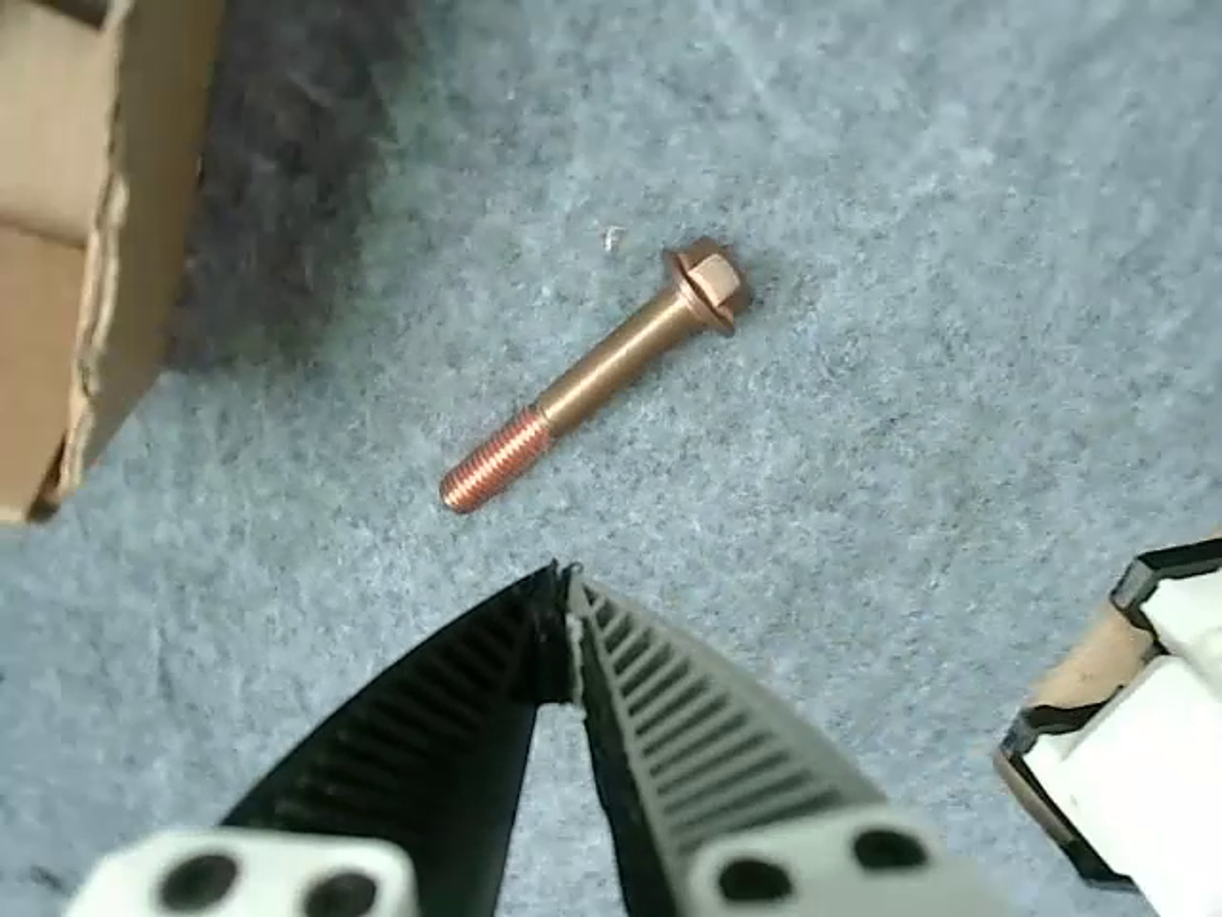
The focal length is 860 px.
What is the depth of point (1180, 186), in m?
0.170
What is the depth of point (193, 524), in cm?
18.1
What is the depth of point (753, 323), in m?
0.173
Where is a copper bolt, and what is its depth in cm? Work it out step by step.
Pixel: (594, 375)
Edge pixels: (469, 451), (736, 265)
Apparent size = sqrt((736 - 469)**2 + (451 - 265)**2) = 325 px
Actual size ~ 6.6 cm
Distance from the camera = focal length * actual size / apparent size = 860 * 6.6 / 325 = 17.5 cm
